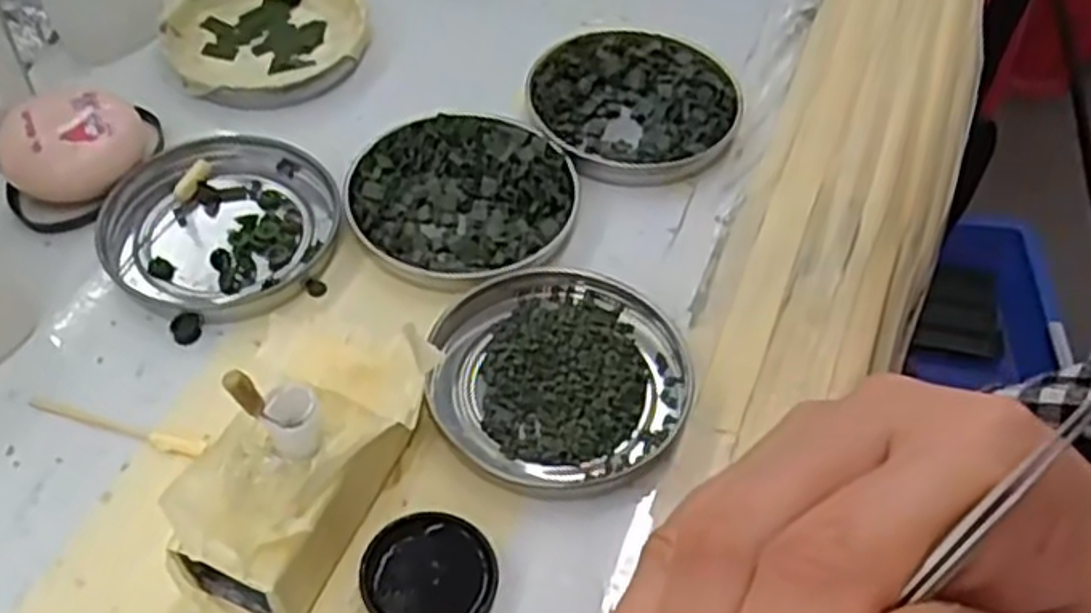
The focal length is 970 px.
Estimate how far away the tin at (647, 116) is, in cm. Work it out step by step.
Edges: (526, 102), (741, 102)
Physical span ~ 8.1 cm
Span in the image = 741 - 526 = 215 px
Distance from the camera = focal length * physical span / span in the image = 970 * 8.1 / 215 = 36.5 cm
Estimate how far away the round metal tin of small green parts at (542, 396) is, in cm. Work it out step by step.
Edges: (426, 381), (693, 381)
Physical span ~ 8.2 cm
Span in the image = 693 - 426 = 267 px
Distance from the camera = focal length * physical span / span in the image = 970 * 8.2 / 267 = 29.8 cm
